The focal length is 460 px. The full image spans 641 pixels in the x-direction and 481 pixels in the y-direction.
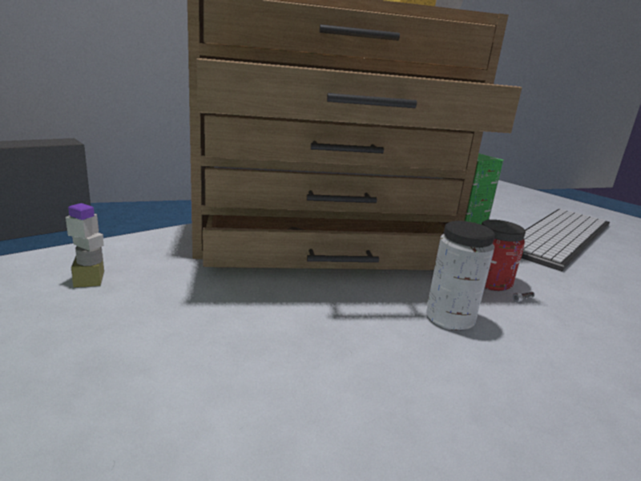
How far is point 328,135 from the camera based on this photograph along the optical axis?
744 mm

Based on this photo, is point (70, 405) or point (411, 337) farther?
point (411, 337)

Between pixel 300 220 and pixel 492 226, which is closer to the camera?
pixel 492 226

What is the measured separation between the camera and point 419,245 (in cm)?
78.4

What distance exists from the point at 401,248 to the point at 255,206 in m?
0.26

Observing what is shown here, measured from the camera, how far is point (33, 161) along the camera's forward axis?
2.45m

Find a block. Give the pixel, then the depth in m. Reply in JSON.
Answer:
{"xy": [86, 274], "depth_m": 0.675}

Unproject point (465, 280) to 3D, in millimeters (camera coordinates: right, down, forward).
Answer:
(199, 55, 623)

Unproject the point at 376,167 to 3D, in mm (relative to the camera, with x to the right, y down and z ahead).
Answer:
(96, -127, 789)

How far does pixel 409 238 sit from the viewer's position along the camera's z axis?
776 mm

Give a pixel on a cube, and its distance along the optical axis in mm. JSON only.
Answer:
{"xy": [82, 227], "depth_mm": 651}

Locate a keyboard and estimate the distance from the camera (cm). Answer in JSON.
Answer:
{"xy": [561, 238], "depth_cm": 102.6}

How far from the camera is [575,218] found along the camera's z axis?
46.62 inches

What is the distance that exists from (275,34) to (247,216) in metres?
0.36

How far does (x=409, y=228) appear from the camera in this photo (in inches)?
38.56

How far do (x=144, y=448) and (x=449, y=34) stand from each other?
69.3cm

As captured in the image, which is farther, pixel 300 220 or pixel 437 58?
pixel 300 220

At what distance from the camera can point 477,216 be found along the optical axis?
37.03 inches

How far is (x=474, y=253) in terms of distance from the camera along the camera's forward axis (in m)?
0.61

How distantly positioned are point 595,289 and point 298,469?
2.229ft
